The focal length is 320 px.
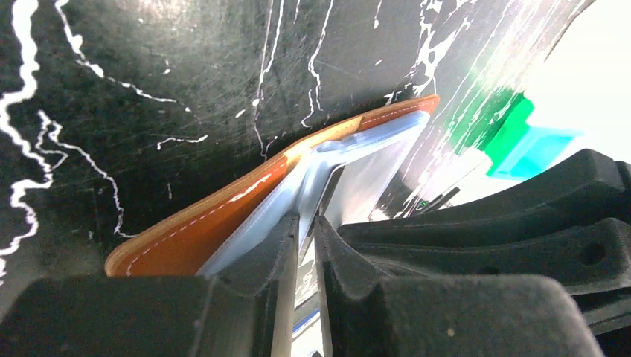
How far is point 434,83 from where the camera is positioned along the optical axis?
0.558ft

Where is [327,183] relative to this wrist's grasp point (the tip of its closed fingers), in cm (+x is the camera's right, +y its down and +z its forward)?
(0.9, -1.7, -1.9)

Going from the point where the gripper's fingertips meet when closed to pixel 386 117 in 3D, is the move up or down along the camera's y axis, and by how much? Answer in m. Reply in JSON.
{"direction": "up", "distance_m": 0.046}

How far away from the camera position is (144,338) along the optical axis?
30 millimetres

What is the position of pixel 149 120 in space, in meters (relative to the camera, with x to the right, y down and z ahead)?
(-0.035, -0.013, 0.070)

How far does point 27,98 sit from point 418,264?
140mm

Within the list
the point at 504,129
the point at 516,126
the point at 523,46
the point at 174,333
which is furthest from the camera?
the point at 504,129

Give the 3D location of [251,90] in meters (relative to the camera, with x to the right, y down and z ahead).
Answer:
(-0.015, -0.024, 0.085)

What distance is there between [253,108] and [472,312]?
74mm

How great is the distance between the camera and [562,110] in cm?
37.1

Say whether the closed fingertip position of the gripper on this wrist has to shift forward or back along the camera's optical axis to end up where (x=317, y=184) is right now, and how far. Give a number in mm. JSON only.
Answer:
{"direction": "back", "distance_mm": 22}

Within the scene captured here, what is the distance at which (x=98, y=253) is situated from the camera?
8.5cm

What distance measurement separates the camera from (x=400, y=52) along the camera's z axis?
0.124m

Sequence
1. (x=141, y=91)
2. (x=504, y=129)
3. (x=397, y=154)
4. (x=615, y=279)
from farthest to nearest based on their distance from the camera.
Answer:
1. (x=504, y=129)
2. (x=397, y=154)
3. (x=615, y=279)
4. (x=141, y=91)

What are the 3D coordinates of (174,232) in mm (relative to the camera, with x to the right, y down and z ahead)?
(-40, 15, 95)

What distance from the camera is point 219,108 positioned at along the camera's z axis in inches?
3.19

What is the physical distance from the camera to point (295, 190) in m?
0.122

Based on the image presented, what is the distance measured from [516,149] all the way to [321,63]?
41.4 centimetres

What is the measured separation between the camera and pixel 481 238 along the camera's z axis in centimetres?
14.0

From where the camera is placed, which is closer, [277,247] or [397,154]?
[277,247]

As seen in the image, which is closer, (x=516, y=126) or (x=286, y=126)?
(x=286, y=126)

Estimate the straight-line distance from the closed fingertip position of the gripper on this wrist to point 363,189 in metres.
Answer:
0.036

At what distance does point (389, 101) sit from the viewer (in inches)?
5.74

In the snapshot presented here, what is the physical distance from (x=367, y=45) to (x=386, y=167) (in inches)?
2.84

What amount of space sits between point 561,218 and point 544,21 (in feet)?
0.634

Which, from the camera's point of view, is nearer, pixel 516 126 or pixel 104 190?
pixel 104 190

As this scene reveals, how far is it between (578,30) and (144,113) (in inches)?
16.58
